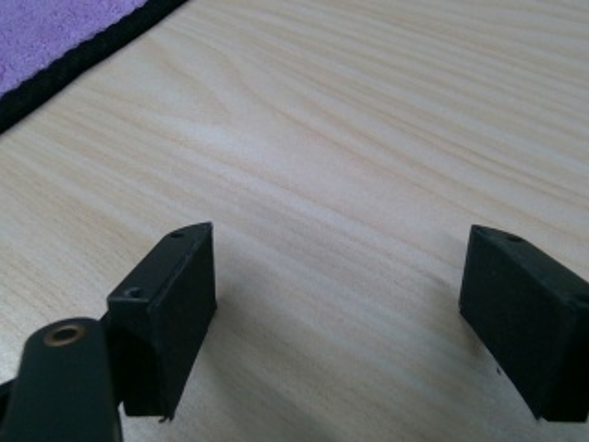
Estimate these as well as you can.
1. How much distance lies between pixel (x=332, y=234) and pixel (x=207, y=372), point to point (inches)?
2.0 in.
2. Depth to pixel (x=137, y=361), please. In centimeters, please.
6.2 cm.
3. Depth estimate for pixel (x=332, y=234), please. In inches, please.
4.6 in.
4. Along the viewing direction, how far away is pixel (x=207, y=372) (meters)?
0.098 m.
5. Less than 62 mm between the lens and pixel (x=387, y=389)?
No.
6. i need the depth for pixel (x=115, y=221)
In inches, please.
4.7 in.
